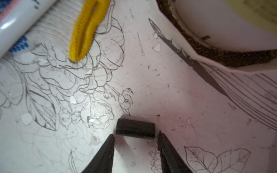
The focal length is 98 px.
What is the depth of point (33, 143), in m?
0.100
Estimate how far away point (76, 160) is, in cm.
10.1
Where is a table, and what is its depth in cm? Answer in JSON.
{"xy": [195, 104], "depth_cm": 9.2}
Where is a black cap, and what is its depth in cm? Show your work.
Position in the image: (136, 129)
Edges: (116, 126), (155, 131)
Size in the image = sqrt((155 - 116)^2 + (131 - 126)^2) = 39 px
Physical size ≈ 3.6 cm
Distance = focal length * physical size / size in the image = 98 * 3.6 / 39 = 9.0 cm
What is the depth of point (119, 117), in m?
0.095
